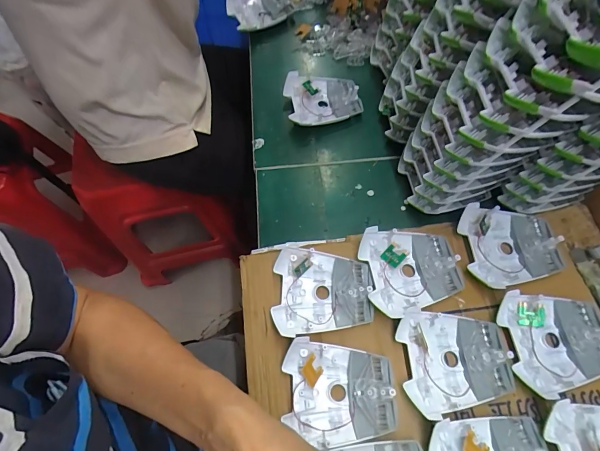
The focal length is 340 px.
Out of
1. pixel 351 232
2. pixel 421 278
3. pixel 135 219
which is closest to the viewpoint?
pixel 421 278

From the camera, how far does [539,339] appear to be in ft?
1.186

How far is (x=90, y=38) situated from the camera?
1.509 ft

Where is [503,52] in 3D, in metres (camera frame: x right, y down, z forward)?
(0.183, -0.156, 0.307)

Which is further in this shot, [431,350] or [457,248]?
[457,248]

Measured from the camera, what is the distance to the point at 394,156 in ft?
1.564

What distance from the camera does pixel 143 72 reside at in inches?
19.88

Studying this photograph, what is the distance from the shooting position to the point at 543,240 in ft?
1.321

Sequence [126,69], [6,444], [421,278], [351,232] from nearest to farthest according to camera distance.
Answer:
[6,444] < [421,278] < [351,232] < [126,69]

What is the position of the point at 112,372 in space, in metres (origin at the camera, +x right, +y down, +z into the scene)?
(-0.168, 0.131, 0.304)

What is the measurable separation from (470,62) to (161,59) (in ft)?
1.423

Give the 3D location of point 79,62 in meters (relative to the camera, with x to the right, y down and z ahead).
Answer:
(-0.303, -0.224, 0.468)

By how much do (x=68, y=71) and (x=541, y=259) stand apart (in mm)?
659

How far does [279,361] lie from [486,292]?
0.245 meters

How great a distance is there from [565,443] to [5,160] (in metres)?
1.191

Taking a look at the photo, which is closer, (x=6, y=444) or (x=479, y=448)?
(x=6, y=444)

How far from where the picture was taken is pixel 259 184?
467mm

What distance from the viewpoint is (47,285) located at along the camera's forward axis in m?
0.298

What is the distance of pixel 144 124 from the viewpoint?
0.560m

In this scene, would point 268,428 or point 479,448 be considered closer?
point 268,428

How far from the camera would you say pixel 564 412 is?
0.322m

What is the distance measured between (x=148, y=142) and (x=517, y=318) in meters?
0.587

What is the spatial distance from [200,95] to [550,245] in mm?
578
